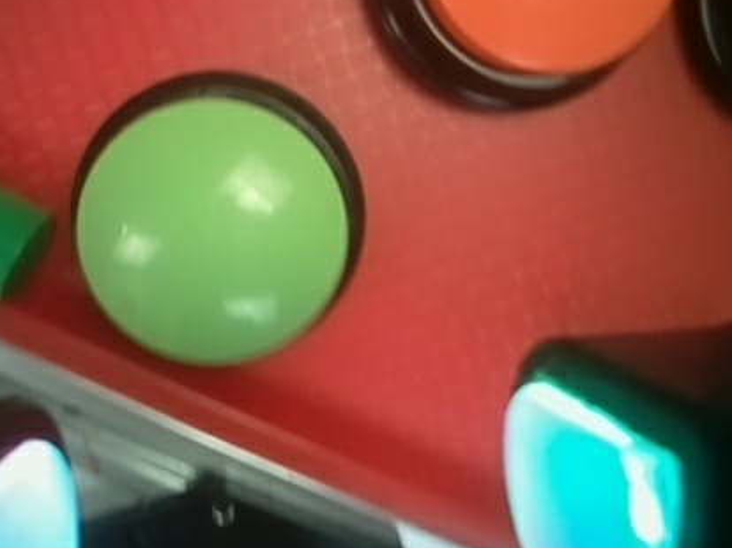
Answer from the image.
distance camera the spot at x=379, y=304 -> 19.2 cm
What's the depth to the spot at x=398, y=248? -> 18.8 cm
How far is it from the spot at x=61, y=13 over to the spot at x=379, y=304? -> 13.2 cm
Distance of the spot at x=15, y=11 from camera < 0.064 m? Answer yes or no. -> No
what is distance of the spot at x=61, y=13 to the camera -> 15.5 cm
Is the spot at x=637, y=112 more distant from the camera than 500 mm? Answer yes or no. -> No
